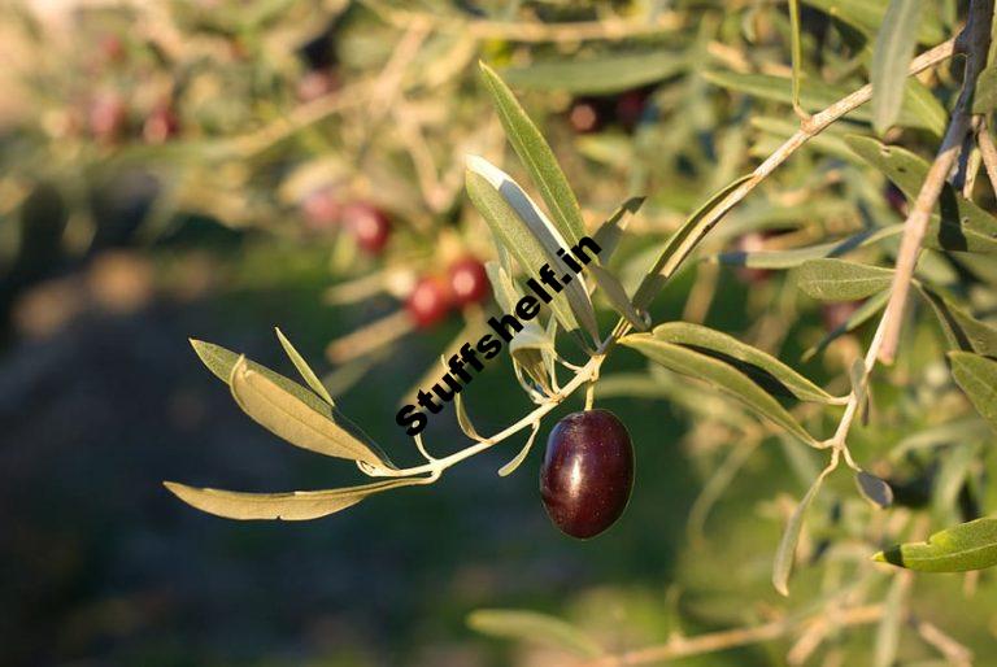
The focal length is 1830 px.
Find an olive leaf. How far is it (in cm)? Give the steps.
Location: (283, 501)
Edge pixels: (177, 496), (431, 480)
Size in pixels = √((431 - 177)² + (496 - 480)²) = 255 px
Real size ≈ 4.4 cm
Depth = focal length × real size / size in pixels = 1830 × 4.4 / 255 = 31.6 cm
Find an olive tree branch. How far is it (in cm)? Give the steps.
Location: (671, 267)
Edge pixels: (375, 475), (952, 39)
Size in pixels = √((952 - 375)² + (475 - 39)²) = 723 px
Real size ≈ 12.1 cm
Depth = focal length × real size / size in pixels = 1830 × 12.1 / 723 = 30.6 cm
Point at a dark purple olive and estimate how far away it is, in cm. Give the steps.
Location: (587, 472)
Edge pixels: (578, 537), (596, 410)
Size in pixels = √((596 - 578)² + (537 - 410)²) = 128 px
Real size ≈ 2.3 cm
Depth = focal length × real size / size in pixels = 1830 × 2.3 / 128 = 32.9 cm
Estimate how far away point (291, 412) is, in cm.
31.2
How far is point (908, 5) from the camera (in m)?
0.289
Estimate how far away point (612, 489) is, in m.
0.323
